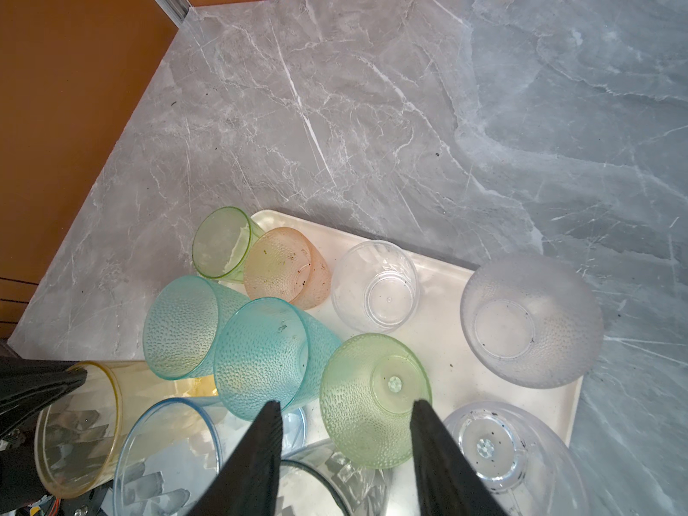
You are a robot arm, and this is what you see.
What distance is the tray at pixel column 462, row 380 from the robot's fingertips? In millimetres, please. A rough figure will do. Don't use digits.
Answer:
Two hundred eight millimetres
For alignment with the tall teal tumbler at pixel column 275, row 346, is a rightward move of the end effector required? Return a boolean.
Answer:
False
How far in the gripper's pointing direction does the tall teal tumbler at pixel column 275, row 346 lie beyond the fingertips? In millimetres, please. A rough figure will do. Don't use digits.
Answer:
Ninety-four millimetres
